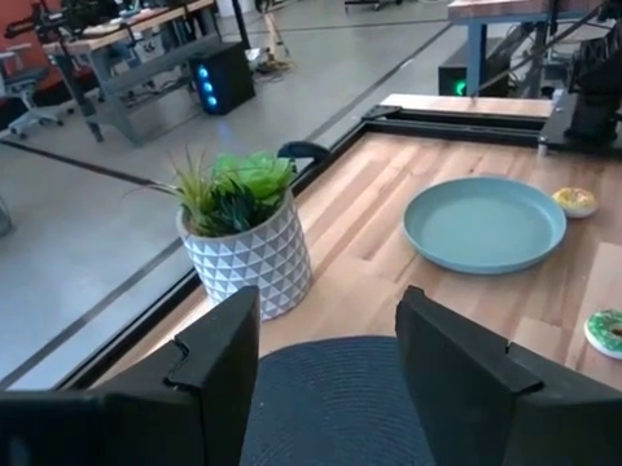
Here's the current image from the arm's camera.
How far from the camera would you say the point at (213, 67) is (millimeters)? A rough figure will do. Leave out the unit.
3688
What's the depth of the point at (140, 338) in this frame (millimeters)? A rough figure will do. Leave out the unit.
493
how far away is the point at (408, 161) from the camera in this shot
I need it in millimeters. A rough figure will do. Leave out the unit.
723
am i right that the point at (595, 201) is further from camera than the point at (491, 339)
Return a boolean.
true
Find the distance between the point at (491, 339) and the point at (287, 246). I need it in millimeters. A rough figure will do. Leave out the unit.
377
